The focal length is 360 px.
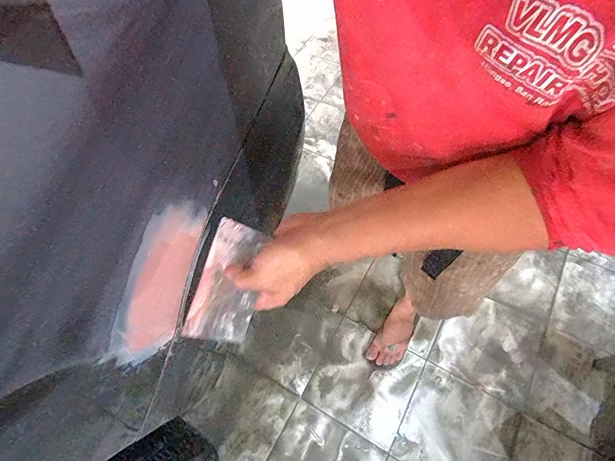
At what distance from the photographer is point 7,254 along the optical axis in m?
0.258

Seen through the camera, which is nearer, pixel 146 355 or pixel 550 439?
pixel 146 355

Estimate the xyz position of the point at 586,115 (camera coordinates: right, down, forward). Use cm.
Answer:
(18.5, -7.6, 23.8)

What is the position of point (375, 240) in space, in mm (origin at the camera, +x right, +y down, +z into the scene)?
(64, 9, 335)

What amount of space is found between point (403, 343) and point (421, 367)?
0.314 ft

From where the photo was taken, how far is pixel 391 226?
1.085ft

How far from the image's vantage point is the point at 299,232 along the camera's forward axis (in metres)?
0.358

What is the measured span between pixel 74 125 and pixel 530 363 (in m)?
1.398

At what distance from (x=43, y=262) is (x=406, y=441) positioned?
1.173 meters

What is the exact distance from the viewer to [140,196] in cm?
34.1

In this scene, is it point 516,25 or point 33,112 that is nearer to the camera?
point 516,25

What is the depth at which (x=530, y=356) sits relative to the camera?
1.199 meters

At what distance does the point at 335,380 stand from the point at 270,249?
1002 millimetres

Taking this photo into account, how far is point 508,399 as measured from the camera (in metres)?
1.137

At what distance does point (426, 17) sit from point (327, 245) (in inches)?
7.78

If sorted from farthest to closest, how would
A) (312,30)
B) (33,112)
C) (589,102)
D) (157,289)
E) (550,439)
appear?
(312,30) → (550,439) → (157,289) → (33,112) → (589,102)

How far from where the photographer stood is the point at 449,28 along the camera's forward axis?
0.766 ft

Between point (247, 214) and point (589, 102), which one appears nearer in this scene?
point (589, 102)

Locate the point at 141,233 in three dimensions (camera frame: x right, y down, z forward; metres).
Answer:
(-0.164, 0.003, 0.355)

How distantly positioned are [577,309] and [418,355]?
0.599 meters

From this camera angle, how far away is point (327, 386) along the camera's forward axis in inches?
47.68

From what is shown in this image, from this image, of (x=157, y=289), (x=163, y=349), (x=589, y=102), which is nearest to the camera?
(x=589, y=102)

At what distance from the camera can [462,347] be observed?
1220mm
